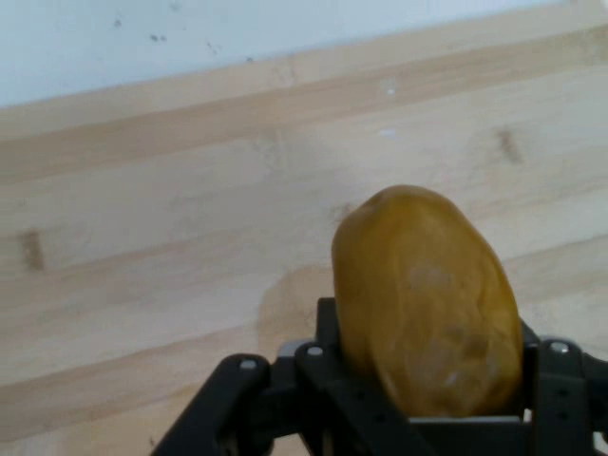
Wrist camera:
Which is the far one, the point at <398, 256> or the point at <289, 30>?
Options: the point at <398, 256> | the point at <289, 30>
the point at <289, 30>
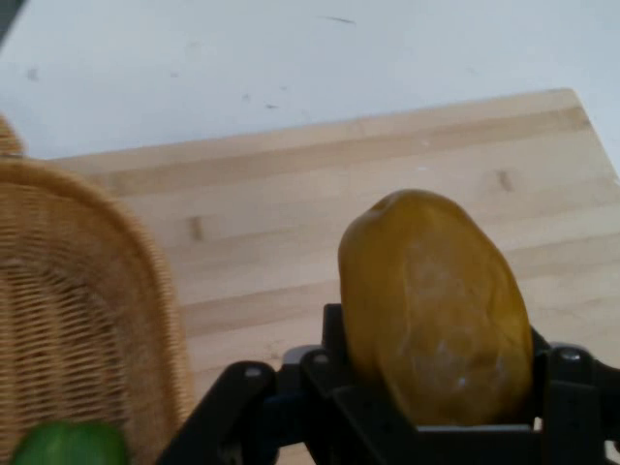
Which is the far one, the point at <141, 267> or the point at <70, 70>?
Options: the point at <70, 70> | the point at <141, 267>
the point at <70, 70>
